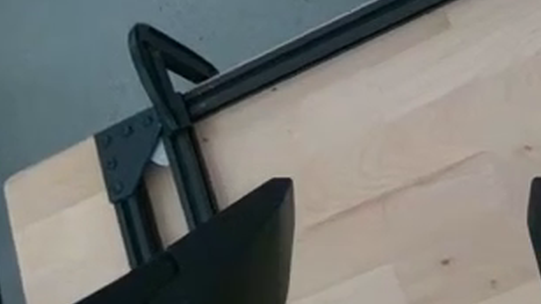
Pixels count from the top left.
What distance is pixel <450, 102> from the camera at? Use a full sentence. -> From where the picture was taken, pixel <450, 102> is about 0.402 m away.
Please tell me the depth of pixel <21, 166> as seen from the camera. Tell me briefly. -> Pixel <21, 166> lies at roughly 1.643 m from the camera.
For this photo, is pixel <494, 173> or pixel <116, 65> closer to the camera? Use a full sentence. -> When pixel <494, 173> and pixel <116, 65> are compared by distance to the camera, the closer is pixel <494, 173>.
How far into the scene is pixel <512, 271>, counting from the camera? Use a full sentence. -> Seen from the camera, pixel <512, 271> lies at a depth of 0.371 m.
